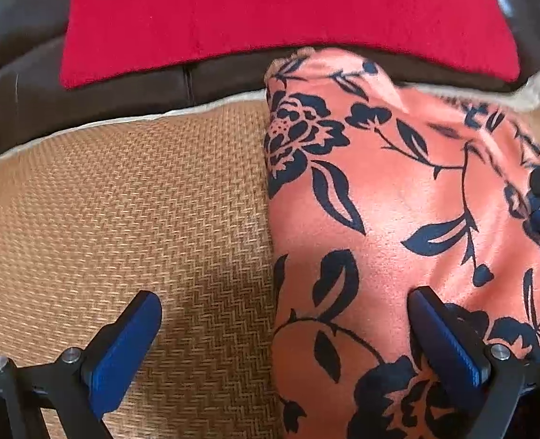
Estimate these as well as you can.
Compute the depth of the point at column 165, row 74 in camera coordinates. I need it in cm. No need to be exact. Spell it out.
forty centimetres
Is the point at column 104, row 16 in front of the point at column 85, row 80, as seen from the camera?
yes
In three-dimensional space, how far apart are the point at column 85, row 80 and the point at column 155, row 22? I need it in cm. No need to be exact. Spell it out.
sixteen centimetres
